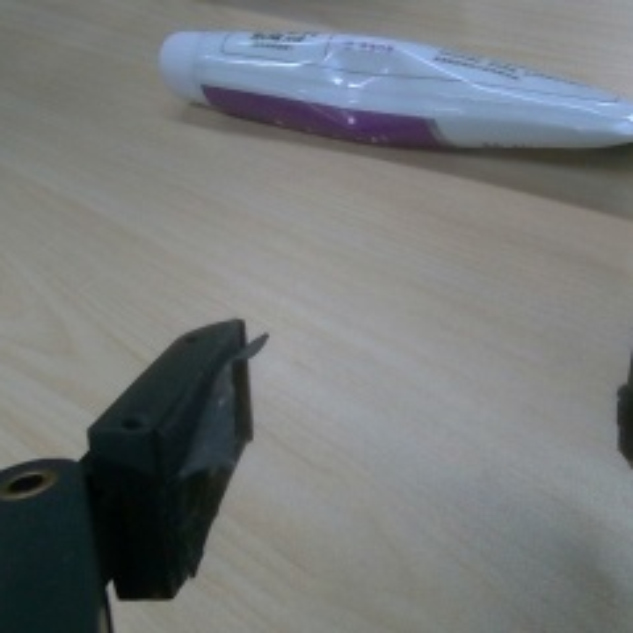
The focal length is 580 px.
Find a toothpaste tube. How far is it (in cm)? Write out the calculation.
Location: (362, 88)
Opposite edges: (405, 142), (419, 46)
Size in pixels = sqrt((419 - 405)**2 + (142 - 46)**2) = 97 px
True size ~ 3.3 cm
Distance = focal length * true size / size in pixels = 580 * 3.3 / 97 = 19.7 cm
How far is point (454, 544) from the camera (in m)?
0.133
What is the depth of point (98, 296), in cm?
19.6
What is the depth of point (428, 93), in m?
0.194
